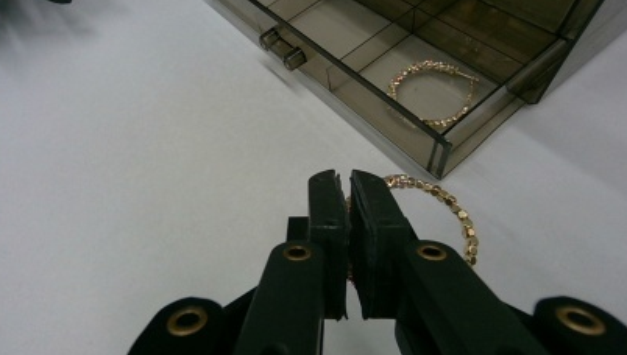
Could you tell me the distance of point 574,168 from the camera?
152 millimetres

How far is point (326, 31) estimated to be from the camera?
8.69 inches

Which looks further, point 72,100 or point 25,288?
point 72,100

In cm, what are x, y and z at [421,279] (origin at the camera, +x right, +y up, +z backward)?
(1.9, -1.8, -6.1)

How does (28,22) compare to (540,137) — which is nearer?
(540,137)

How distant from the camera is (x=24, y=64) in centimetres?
25.1

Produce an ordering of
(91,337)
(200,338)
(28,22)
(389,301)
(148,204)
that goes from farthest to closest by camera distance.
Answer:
(28,22) → (148,204) → (91,337) → (389,301) → (200,338)

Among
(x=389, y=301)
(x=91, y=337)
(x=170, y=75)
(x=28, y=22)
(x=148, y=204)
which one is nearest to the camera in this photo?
(x=389, y=301)

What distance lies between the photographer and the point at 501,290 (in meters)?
0.131

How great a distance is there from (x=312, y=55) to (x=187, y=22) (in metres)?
0.126

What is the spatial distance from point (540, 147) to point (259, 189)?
13.6cm

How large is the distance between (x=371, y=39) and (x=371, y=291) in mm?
176

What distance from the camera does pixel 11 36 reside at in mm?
274

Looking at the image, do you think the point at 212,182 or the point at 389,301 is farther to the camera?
the point at 212,182

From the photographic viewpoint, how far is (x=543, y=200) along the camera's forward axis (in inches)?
5.78

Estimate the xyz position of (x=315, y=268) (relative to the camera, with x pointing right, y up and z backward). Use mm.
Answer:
(0, -17, -64)

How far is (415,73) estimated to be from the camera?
0.193 meters

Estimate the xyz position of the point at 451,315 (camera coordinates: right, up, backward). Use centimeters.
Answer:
(2.1, -2.1, -5.2)

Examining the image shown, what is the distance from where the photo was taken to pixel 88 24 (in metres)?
0.268

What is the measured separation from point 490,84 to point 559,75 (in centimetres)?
3.1

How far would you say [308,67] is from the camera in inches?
7.68

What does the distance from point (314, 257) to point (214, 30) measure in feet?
0.730

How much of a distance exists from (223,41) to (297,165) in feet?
0.389
